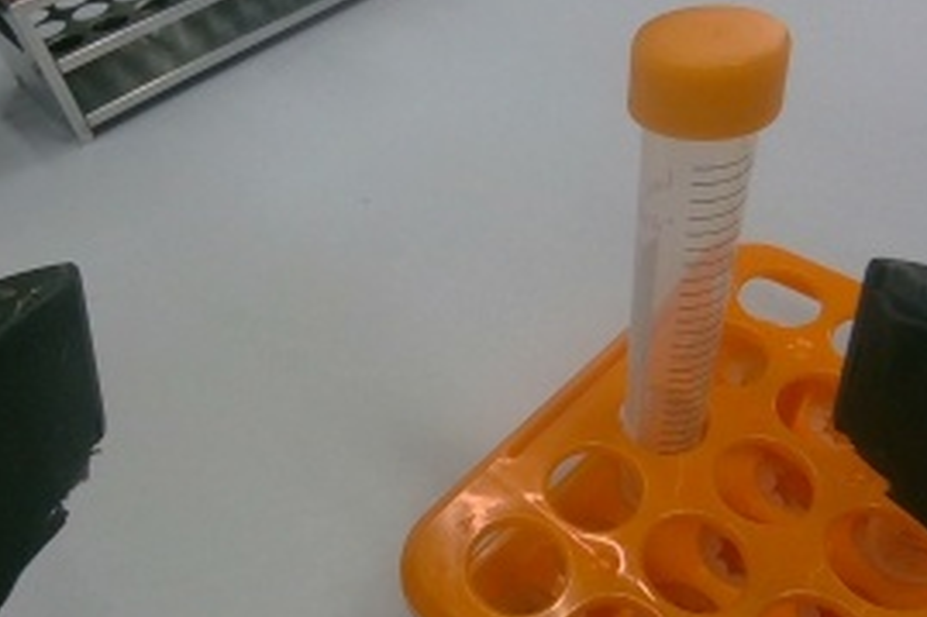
[request] Grasp planning: width of the orange cap at [711, 53], in millimetres?
[reply] Approximately 20 millimetres.
[request] How far off is the orange cap at [711, 53] from the orange plastic rack at [715, 577], in millimetres?
[reply] Approximately 90 millimetres.
[request] please estimate depth for the orange cap at [711, 53]
In millimetres, please.
[reply] Approximately 99 millimetres.
